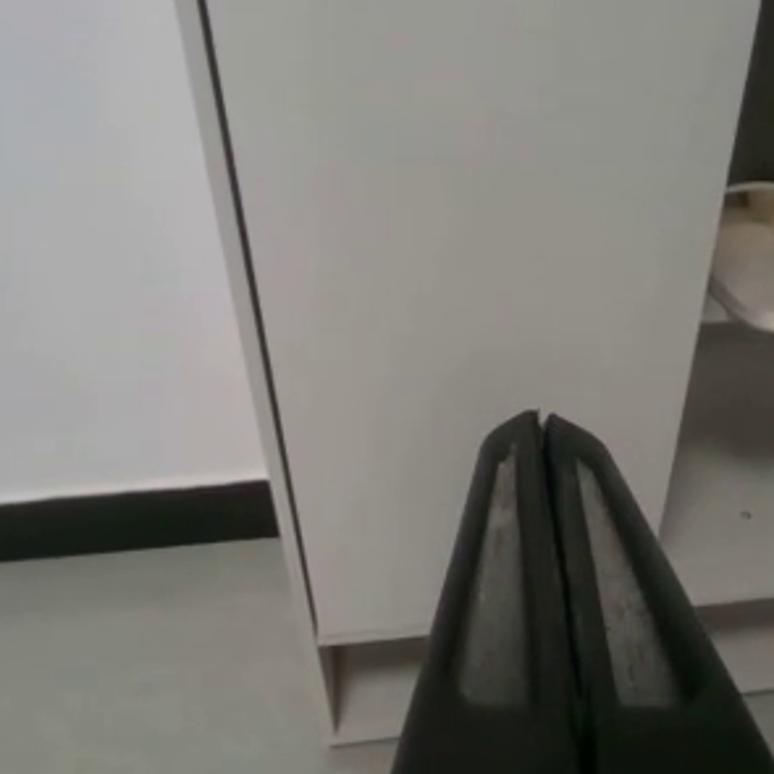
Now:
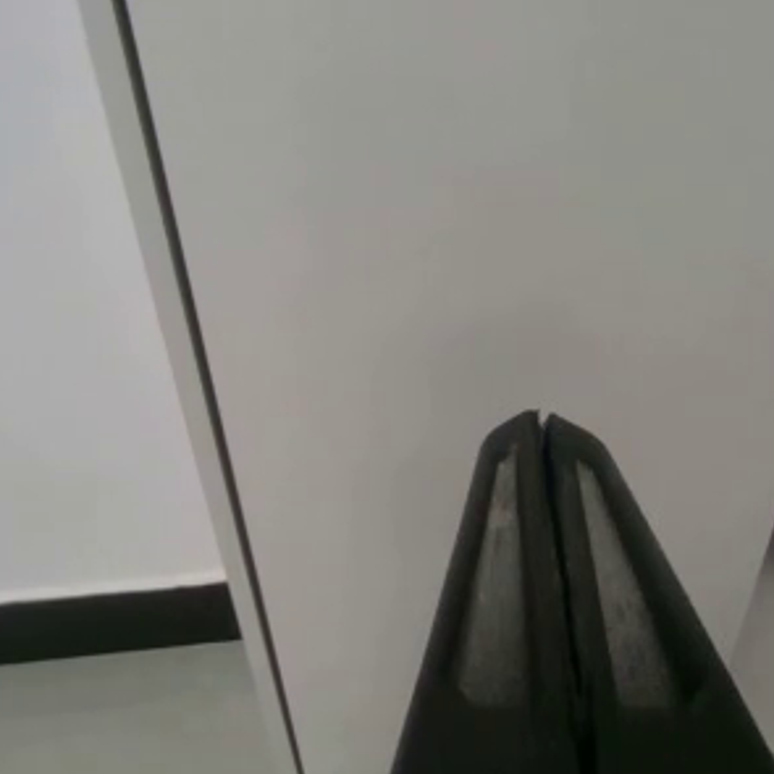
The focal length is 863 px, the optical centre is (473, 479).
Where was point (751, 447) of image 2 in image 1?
[668, 294]
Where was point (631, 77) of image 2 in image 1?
out of view
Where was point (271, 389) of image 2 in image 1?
[302, 227]
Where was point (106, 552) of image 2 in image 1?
[141, 452]
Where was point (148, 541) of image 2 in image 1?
[178, 442]
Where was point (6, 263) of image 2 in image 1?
[67, 184]
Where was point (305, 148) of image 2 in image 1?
[331, 37]
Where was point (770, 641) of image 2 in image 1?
[713, 514]
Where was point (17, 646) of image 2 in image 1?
[61, 539]
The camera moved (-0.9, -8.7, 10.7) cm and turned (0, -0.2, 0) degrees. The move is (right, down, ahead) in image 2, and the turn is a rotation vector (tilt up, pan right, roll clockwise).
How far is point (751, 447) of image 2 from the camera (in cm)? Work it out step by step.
In image 1: (668, 294)
Lens distortion: small
With the camera's turn undone = (668, 294) rotated by (0, 0.2, 0) degrees = (671, 294)
Shift in y = 294 - 447 = -153 px
Pixels from centre = 294 - 479 = -185 px
Depth = (focal length · move down - pixels from centre · move ahead) / shift = (863 · (-8.7) - (-185) · 10.7) / (-153) = (-7508.1 - (-1979.5)) / (-153) = -5528.6 / (-153) = 36.1 cm
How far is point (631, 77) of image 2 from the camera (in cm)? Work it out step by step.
In image 1: out of view, so can't triangulate
Depth ≈ 25.1 cm
